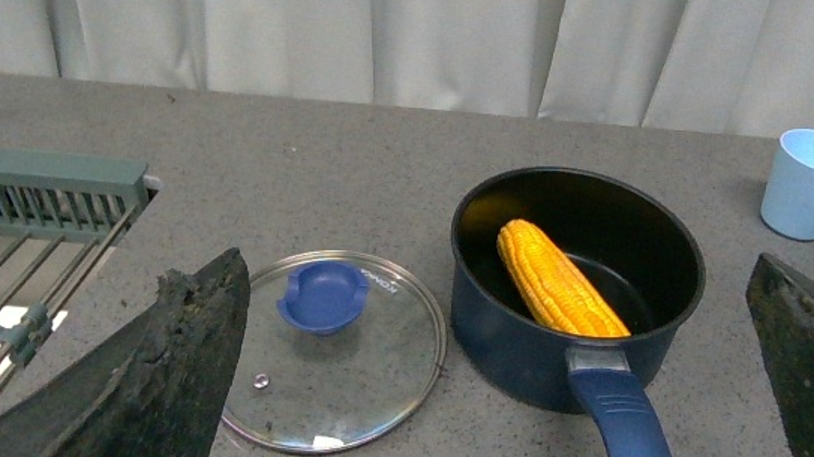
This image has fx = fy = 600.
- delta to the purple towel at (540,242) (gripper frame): no purple towel in view
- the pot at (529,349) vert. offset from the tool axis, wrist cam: down by 0.210 m
